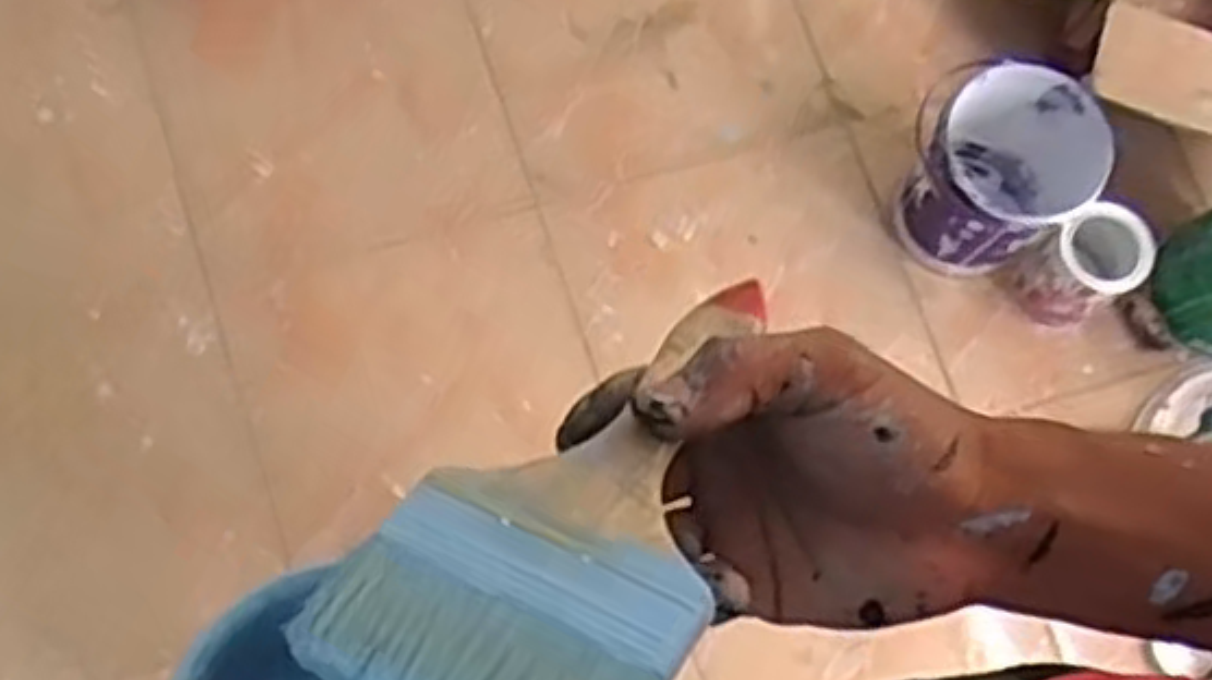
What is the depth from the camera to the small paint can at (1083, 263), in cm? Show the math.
Edges: (1030, 316), (1142, 219)
Real size across the line of sight ≈ 16.5 cm
Apparent size = sqrt((1142 - 1030)^2 + (316 - 219)^2) = 148 px
Focal length ≈ 1310 px
Depth = focal length * real size / apparent size = 1310 * 16.5 / 148 = 146.0 cm
